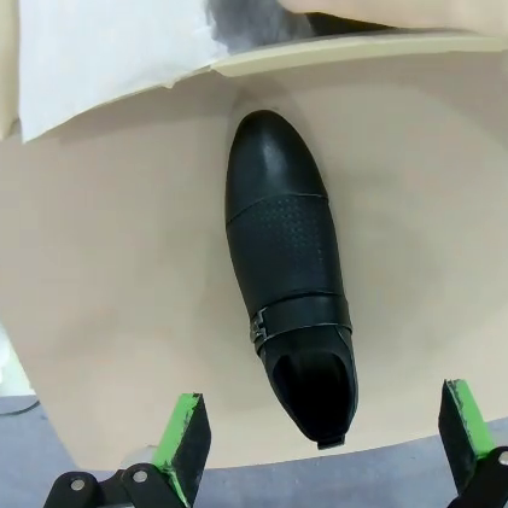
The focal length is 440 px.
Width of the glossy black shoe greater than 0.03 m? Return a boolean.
True

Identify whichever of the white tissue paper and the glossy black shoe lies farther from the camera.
The glossy black shoe

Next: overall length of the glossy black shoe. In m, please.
0.254 m

